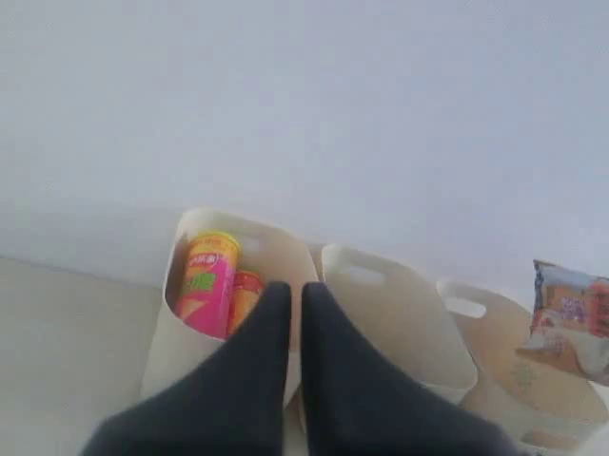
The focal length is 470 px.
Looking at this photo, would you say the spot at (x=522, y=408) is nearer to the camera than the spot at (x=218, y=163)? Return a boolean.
true
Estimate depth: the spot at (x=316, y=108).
57.5 cm
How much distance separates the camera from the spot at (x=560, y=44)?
56.2 cm
